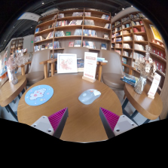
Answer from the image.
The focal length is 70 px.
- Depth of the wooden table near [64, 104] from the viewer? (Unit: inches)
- 11 in or so.
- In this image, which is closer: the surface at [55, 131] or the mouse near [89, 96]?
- The surface at [55, 131] is closest.
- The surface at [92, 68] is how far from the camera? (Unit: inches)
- 18 in or so.
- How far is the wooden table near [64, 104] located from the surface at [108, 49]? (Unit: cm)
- They're about 213 cm apart.
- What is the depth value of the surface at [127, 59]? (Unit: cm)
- Estimated at 237 cm.
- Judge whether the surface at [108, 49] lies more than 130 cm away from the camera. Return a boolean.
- True
